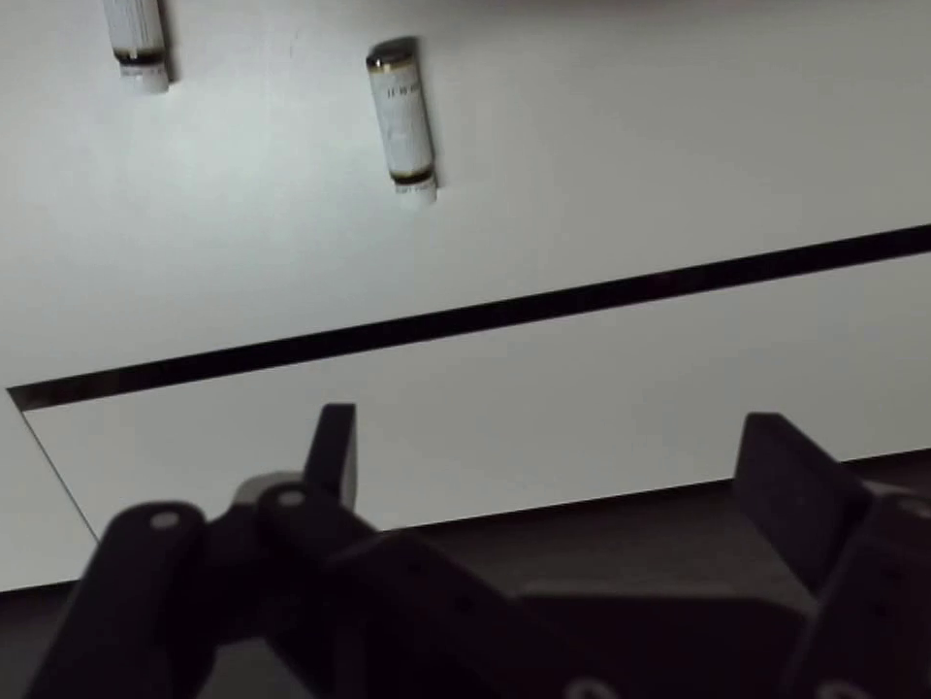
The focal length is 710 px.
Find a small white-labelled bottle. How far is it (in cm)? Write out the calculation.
Pixel: (390, 59)
Edges: (380, 130), (427, 120)
Apparent size = √((427 − 380)² + (130 − 120)²) = 48 px
Real size ≈ 2.4 cm
Depth = focal length × real size / apparent size = 710 × 2.4 / 48 = 35.5 cm
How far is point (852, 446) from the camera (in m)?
0.499
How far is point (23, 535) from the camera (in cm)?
52.4
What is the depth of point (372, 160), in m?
0.388
